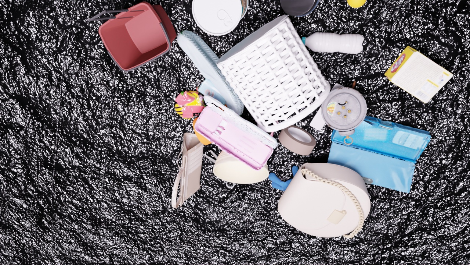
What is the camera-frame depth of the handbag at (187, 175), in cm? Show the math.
Opposite edges: (193, 133), (178, 206)
True span across the line of sight ≈ 20.3 cm
Span in the image = √((193 − 178)² + (206 − 133)²) = 75 px
Focal length ≈ 340 px
Depth = focal length × true span / span in the image = 340 × 20.3 / 75 = 92.0 cm
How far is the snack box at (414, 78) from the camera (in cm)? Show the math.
Opposite edges: (395, 60), (440, 89)
True span across the line of sight ≈ 12.4 cm
Span in the image = √((440 − 395)² + (89 − 60)²) = 54 px
Depth = focal length × true span / span in the image = 340 × 12.4 / 54 = 78.1 cm
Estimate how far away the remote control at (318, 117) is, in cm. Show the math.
Opposite edges: (342, 85), (314, 128)
True span across the line of sight ≈ 13.2 cm
Span in the image = √((342 − 314)² + (128 − 85)²) = 51 px
Depth = focal length × true span / span in the image = 340 × 13.2 / 51 = 88.0 cm
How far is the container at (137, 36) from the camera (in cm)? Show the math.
Opposite edges: (106, 49), (166, 13)
True span across the line of sight ≈ 15.6 cm
Span in the image = √((166 − 106)² + (49 − 13)²) = 70 px
Depth = focal length × true span / span in the image = 340 × 15.6 / 70 = 75.8 cm
